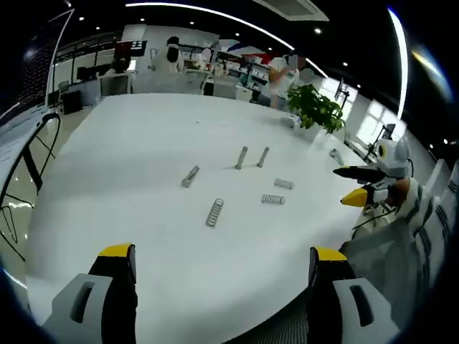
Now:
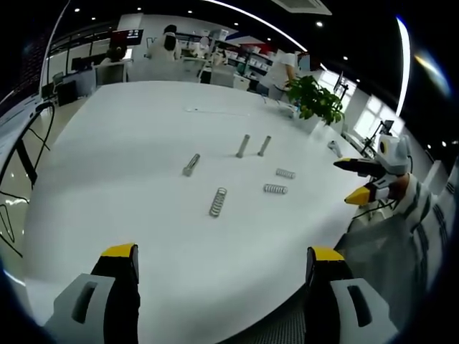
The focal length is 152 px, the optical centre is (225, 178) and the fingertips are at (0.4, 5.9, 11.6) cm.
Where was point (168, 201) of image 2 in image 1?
[167, 211]
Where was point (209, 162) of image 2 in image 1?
[208, 174]
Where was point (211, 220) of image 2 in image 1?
[208, 230]
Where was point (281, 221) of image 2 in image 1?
[278, 231]
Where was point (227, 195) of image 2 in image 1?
[224, 206]
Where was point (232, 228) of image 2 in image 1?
[228, 238]
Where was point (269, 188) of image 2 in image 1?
[267, 199]
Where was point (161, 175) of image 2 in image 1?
[161, 186]
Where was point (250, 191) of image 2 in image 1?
[248, 202]
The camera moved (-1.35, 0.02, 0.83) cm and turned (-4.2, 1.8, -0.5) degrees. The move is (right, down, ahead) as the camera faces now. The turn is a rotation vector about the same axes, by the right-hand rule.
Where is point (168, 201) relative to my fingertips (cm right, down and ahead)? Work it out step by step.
Match in image 1: (167, 211)
Lens distortion: small
Without the rotation = (167, 211) rotated by (4.2, -1.8, 0.5) degrees = (162, 199)
Parallax in x = 162 - 168 = -6 px, too small to triangulate
Depth ≈ 22.2 cm
Right of the camera ≈ -8.8 cm
Down from the camera ≈ 3.4 cm
Offset = (right, down, depth) - fingertips = (-8.8, 3.4, 22.2) - (0.4, 5.9, 11.6) = (-9.2, -2.5, 10.6) cm
Would closing now pinch that exact spot? no
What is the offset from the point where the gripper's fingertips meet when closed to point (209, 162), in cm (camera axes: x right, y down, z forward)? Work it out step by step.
Match in image 1: (208, 174)
Lens distortion: small
Without the rotation = (208, 174) rotated by (4.2, -1.8, 0.5) degrees = (203, 163)
Parallax in x = 203 - 209 = -6 px, too small to triangulate
Depth ≈ 31.8 cm
Right of the camera ≈ -3.4 cm
Down from the camera ≈ -3.5 cm
Offset = (right, down, depth) - fingertips = (-3.4, -3.5, 31.8) - (0.4, 5.9, 11.6) = (-3.8, -9.4, 20.2) cm
Would closing now pinch that exact spot? no
